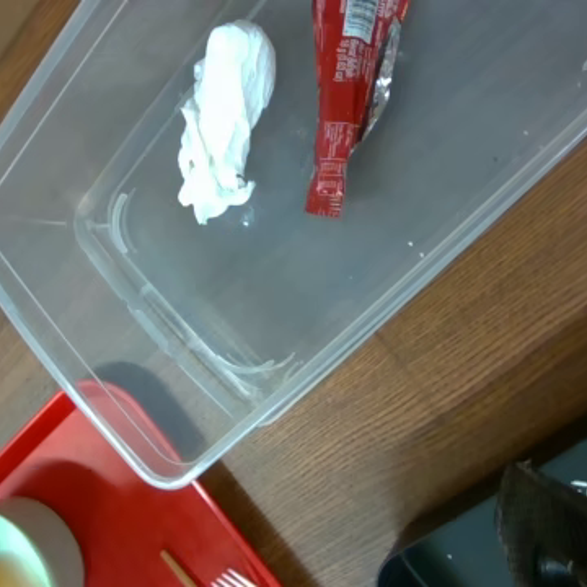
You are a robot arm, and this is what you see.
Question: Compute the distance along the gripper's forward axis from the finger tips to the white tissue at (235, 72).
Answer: 22.4 centimeters forward.

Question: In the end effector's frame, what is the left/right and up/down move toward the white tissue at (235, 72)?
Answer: 0.5 centimeters left and 6.1 centimeters up.

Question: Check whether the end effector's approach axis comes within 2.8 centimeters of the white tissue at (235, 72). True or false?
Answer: false

